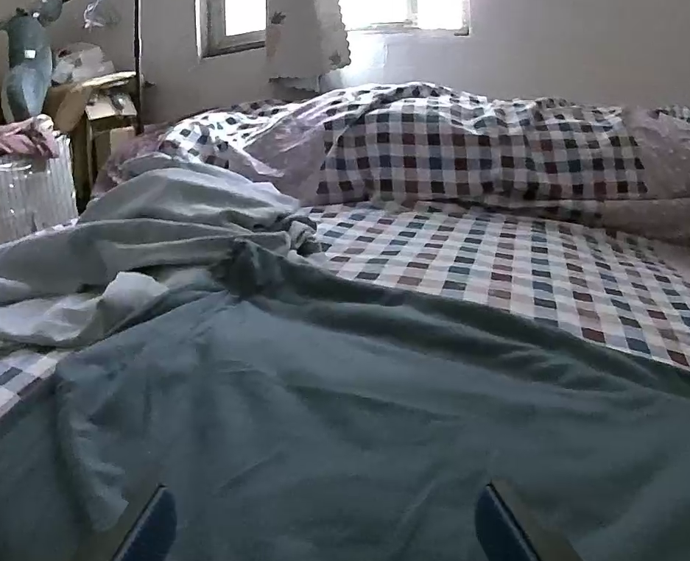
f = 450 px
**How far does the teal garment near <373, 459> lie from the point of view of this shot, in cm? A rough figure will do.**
Around 20cm

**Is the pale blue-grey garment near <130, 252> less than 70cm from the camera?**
Yes

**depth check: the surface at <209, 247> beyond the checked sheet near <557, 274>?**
No

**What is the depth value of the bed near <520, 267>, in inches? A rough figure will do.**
Around 22in

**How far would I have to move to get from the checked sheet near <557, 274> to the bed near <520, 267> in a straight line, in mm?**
Around 49mm

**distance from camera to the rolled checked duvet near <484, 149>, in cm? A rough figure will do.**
Around 82cm

